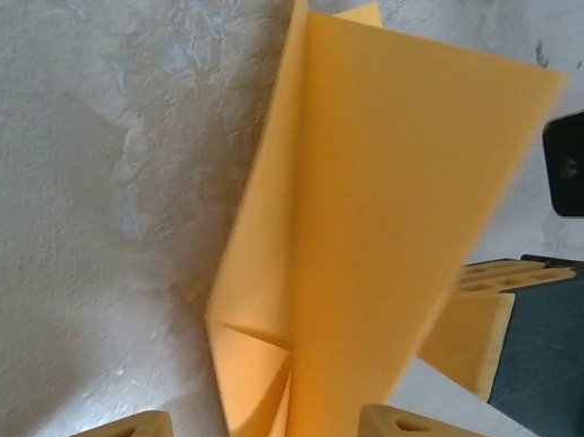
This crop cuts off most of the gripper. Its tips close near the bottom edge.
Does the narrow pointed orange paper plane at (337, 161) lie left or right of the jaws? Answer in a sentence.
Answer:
For the narrow pointed orange paper plane at (337, 161), it's right.
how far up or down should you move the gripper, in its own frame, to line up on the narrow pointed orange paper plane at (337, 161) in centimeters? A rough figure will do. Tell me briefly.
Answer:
Roughly 4 centimeters up.
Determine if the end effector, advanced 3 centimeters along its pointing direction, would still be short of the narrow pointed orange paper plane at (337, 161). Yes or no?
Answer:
Yes
